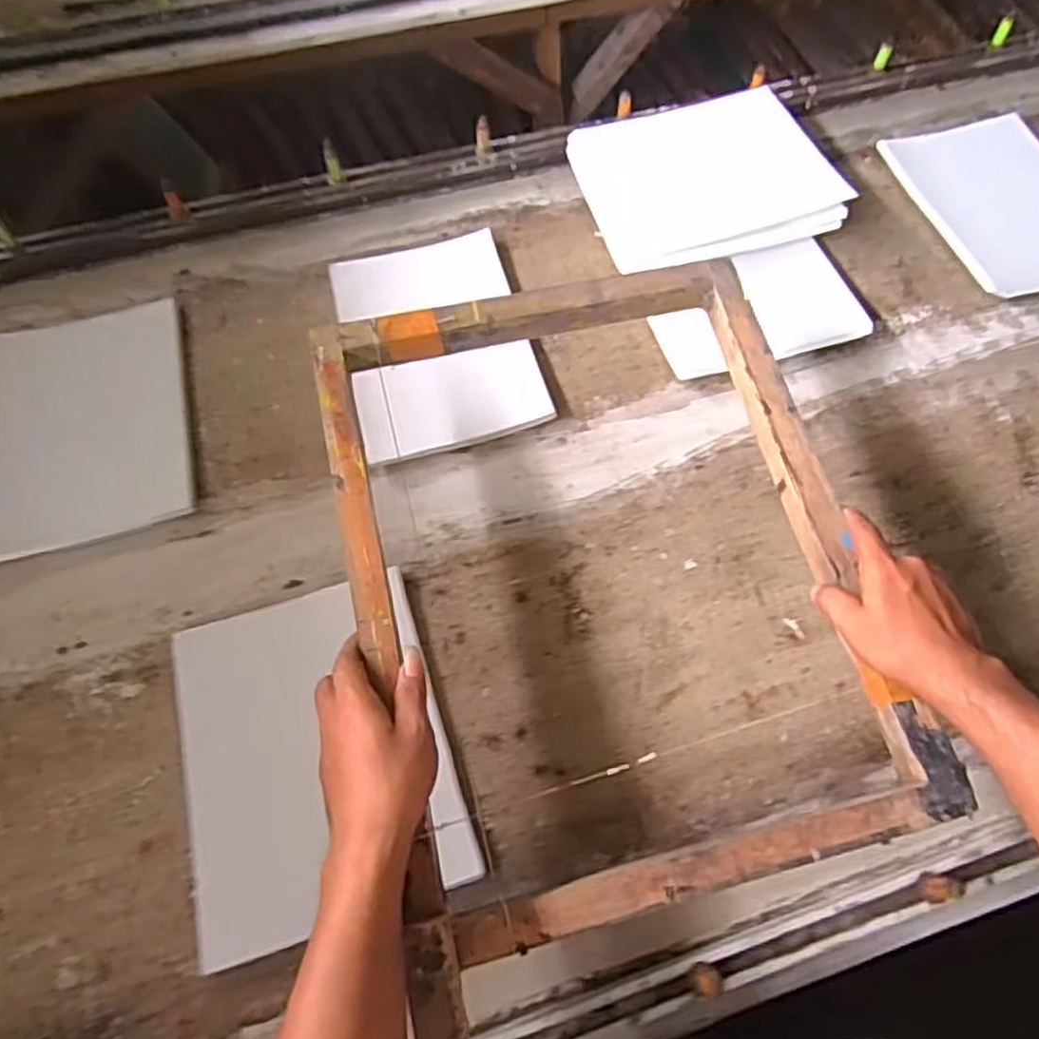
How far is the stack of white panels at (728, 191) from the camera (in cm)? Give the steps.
Edges: (589, 210), (825, 156)
Real size ≈ 29.8 cm
Size in pixels = √((825 - 589)² + (210 - 156)²) = 242 px
Focal length ≈ 760 px
Distance = focal length × real size / size in pixels = 760 × 29.8 / 242 = 93.6 cm
